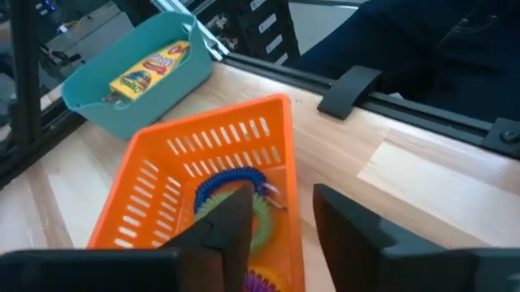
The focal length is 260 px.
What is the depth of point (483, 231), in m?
0.134
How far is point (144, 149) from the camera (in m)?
0.184
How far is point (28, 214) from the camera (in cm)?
27.1
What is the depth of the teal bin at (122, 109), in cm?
26.2
